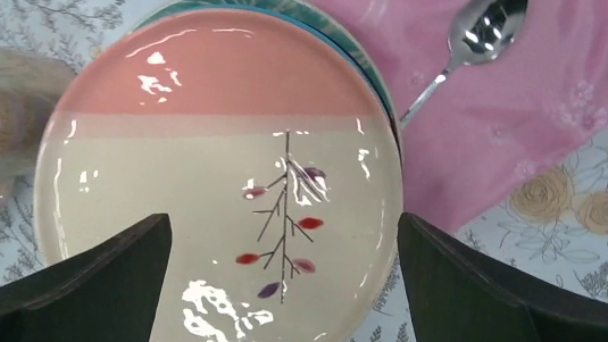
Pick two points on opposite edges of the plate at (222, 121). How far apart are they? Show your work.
Physical size ≈ 20.5 cm
Edges: (105, 52), (349, 333)
Apparent size = √((349 - 105)² + (333 - 52)²) = 372 px
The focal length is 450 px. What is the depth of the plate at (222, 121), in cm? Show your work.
Distance from the camera = focal length × physical size / apparent size = 450 × 20.5 / 372 = 24.8 cm
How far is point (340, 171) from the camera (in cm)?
23.6
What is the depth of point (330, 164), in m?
0.24
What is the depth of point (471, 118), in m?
0.27
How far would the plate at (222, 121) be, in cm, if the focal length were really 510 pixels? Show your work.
Distance from the camera = focal length × physical size / apparent size = 510 × 20.5 / 372 = 28.1 cm
